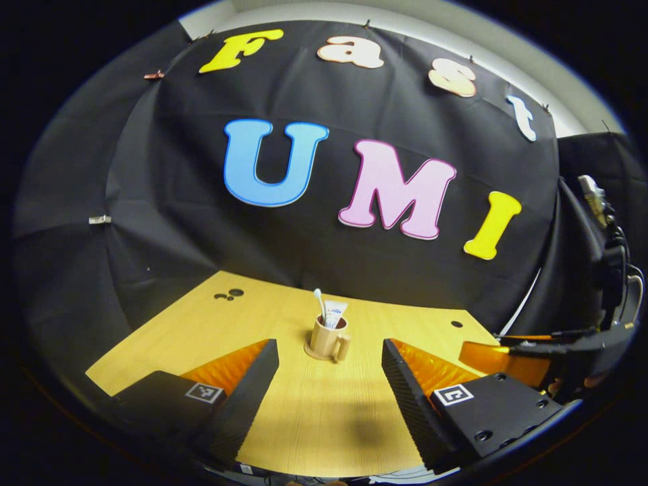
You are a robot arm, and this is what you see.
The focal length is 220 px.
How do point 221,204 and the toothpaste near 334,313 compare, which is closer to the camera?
toothpaste near 334,313

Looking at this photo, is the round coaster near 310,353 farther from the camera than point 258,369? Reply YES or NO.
YES

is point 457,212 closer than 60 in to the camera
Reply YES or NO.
YES

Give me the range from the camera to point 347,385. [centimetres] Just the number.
37.2

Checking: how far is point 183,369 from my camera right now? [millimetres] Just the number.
297

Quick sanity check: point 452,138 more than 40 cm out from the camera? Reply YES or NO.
YES

